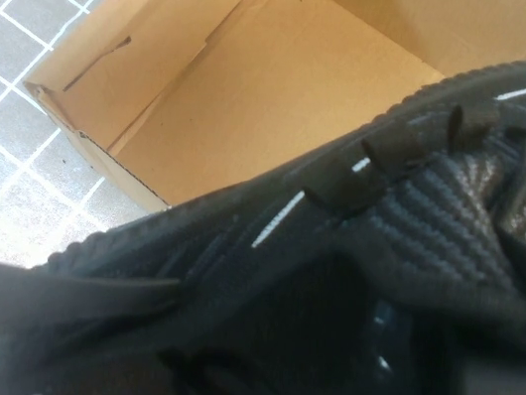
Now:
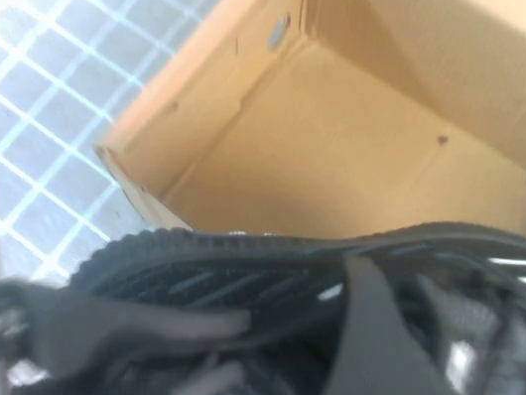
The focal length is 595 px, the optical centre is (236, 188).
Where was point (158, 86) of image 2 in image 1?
[103, 13]
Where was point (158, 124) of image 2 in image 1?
[105, 59]
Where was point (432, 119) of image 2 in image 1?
[416, 66]
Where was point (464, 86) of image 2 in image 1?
[456, 29]
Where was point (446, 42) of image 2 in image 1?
out of view
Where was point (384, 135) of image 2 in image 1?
[363, 82]
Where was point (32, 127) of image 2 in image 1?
out of view
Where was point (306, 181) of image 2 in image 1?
[275, 130]
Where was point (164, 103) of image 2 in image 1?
[111, 34]
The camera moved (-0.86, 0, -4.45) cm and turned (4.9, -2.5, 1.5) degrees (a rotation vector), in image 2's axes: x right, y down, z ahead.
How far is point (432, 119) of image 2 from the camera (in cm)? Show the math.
In image 1: (416, 66)
Lens distortion: small
Without the rotation = (416, 66) rotated by (-4.9, 2.5, -1.5) degrees = (439, 112)
Shift in x = 439 - 432 = 7 px, too small to triangulate
Depth ≈ 46.2 cm
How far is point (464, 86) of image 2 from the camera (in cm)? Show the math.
In image 1: (456, 29)
Lens distortion: small
Without the rotation = (456, 29) rotated by (-4.9, 2.5, -1.5) degrees = (478, 74)
Shift in x = 478 - 464 = 14 px
Pixels from centre = 478 - 236 = 242 px
Depth = (focal length · move right - pixels from centre · move ahead) / shift = (595 · (-0.86) - 242 · (-4.45)) / 14 = (-511.7 - (-1076.9)) / 14 = 565.2 / 14 = 40.4 cm
